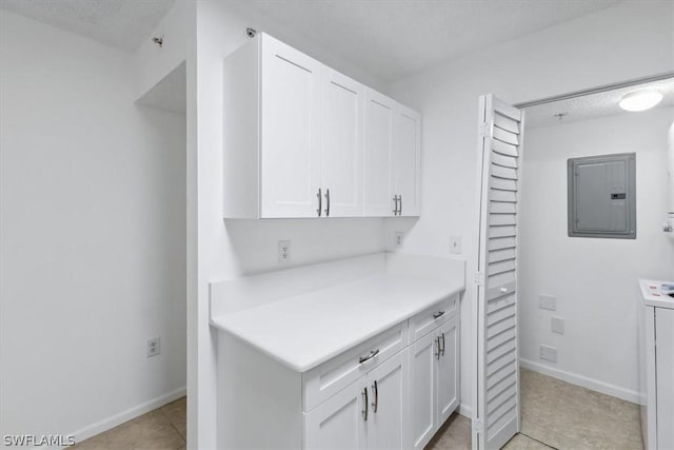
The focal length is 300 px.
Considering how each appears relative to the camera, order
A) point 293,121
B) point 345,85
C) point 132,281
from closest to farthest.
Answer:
point 293,121
point 345,85
point 132,281

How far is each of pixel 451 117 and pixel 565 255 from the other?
51.1 inches

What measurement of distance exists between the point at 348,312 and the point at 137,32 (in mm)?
2030

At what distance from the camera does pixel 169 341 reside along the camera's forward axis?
228 centimetres

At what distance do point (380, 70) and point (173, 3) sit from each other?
1.41 meters

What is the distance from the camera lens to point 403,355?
1.53m

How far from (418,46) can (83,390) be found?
3071 millimetres

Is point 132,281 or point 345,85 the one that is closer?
point 345,85

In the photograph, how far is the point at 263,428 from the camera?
49.8 inches

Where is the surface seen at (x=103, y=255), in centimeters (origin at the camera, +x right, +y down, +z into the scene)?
(-152, 20, 198)

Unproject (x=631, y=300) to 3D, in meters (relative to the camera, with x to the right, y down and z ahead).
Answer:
(1.97, 0.51, 2.04)

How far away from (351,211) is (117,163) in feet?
5.24

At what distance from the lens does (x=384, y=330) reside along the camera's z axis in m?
1.39

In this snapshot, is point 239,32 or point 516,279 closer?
point 239,32

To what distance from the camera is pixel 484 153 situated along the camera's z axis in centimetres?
163

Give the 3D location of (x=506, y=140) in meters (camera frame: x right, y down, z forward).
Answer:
(0.97, -0.49, 1.75)

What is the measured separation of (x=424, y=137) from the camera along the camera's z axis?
2320 millimetres

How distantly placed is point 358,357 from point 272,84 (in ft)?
4.08

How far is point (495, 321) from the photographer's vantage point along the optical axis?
5.75 ft

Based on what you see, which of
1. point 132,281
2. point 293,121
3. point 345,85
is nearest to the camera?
point 293,121

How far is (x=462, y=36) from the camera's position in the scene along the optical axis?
190 cm

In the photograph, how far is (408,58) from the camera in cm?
216
